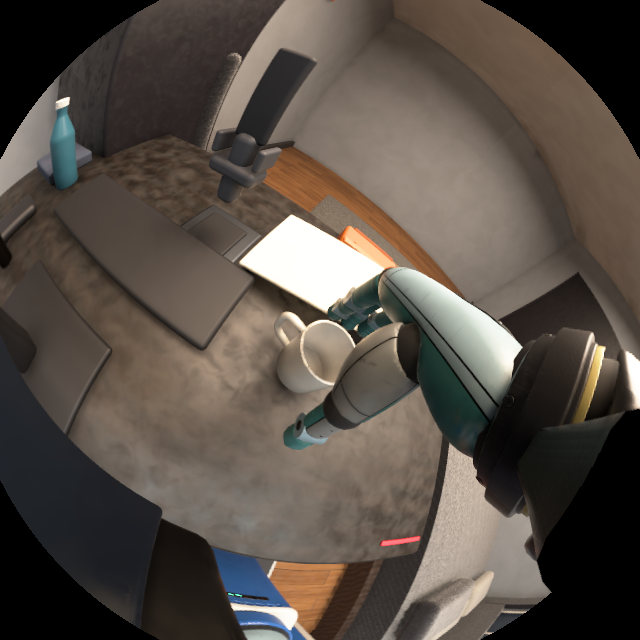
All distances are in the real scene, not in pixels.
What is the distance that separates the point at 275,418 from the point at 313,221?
0.476 metres

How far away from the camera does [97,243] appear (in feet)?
0.644

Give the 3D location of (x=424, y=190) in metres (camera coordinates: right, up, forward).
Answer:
(1.575, 1.952, 2.578)

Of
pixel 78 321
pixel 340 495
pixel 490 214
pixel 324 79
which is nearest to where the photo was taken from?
pixel 78 321

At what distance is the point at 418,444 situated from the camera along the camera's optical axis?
39.7cm

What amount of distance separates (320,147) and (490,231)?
303.3 centimetres

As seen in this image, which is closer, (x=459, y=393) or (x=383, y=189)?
(x=459, y=393)

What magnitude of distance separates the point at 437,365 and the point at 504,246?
4227 mm

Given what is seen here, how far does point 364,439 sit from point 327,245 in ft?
1.253

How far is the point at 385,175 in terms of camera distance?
2.624 m

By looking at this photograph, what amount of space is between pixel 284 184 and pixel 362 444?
2326mm

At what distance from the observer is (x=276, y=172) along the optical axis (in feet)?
6.464

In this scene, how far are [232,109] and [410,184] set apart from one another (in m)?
2.602

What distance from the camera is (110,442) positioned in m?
0.141

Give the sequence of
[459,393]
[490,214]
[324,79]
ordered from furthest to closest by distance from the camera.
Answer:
[490,214], [324,79], [459,393]

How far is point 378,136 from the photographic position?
7.187 feet

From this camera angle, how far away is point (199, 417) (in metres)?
0.225

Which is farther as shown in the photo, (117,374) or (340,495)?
(340,495)

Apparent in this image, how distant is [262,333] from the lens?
326 mm

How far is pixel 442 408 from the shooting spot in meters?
0.059

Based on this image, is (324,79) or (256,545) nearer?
(256,545)

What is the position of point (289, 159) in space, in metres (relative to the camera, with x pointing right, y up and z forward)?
(-0.406, 2.137, 2.300)

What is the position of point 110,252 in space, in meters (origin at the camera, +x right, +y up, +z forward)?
(-0.324, 0.104, 0.209)
